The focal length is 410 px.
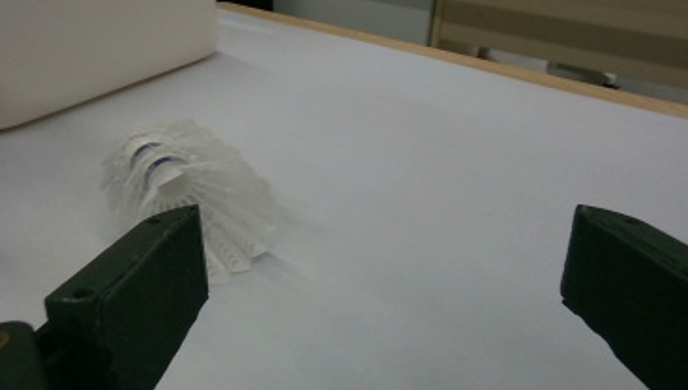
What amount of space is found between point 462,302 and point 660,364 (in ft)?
0.377

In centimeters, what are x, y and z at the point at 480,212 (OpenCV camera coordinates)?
(8.0, 1.0, 23.8)

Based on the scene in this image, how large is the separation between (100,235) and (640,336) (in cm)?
23.4

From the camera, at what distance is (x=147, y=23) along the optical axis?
35.3 cm

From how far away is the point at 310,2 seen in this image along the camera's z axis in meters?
1.632

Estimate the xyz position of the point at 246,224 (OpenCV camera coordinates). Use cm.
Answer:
(-5.1, 1.5, 21.4)

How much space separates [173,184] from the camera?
18.9cm

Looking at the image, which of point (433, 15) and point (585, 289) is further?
point (433, 15)

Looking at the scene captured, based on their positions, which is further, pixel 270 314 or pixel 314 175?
pixel 314 175

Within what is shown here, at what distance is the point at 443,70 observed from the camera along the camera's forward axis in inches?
16.49

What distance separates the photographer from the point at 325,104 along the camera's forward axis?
0.350 m

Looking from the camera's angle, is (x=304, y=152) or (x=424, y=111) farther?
(x=424, y=111)

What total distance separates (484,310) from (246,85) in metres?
0.292

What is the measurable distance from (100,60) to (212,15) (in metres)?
0.121

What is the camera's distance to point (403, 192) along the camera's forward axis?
0.253 metres

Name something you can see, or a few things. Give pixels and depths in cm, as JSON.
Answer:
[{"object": "shuttlecock", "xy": [184, 192], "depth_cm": 19.3}]

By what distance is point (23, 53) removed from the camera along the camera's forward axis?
287 millimetres

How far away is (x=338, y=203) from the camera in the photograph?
9.56 inches
